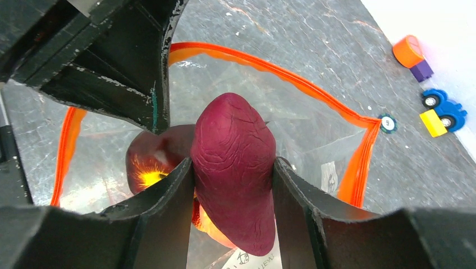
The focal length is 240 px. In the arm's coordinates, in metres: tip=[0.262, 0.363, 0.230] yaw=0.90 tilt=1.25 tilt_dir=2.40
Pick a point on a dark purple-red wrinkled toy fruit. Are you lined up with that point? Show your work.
Dark purple-red wrinkled toy fruit: at (236, 163)
Spot straight below the gripper: (234, 162)
Gap right in the image ≈ -0.004 m
Gap up in the image ≈ -0.007 m
Image right, in the arm's axes = (cos(yaw), sin(yaw)) = (cos(0.90), sin(0.90)) = (0.622, 0.783)
Image up, in the arm's axes = (-sin(yaw), cos(yaw)) = (-0.783, 0.622)
Move = gap right * image right + gap up * image up = -0.004 * (0.622, 0.783) + (-0.007) * (-0.783, 0.622) = (0.003, -0.007) m
New position = tip + move = (0.262, 0.363) + (0.003, -0.007) = (0.265, 0.356) m
Length of the move = sqrt(0.003^2 + (-0.007)^2) = 0.008 m
Lined up (within 0.02 m)? 0.008 < 0.02, so yes
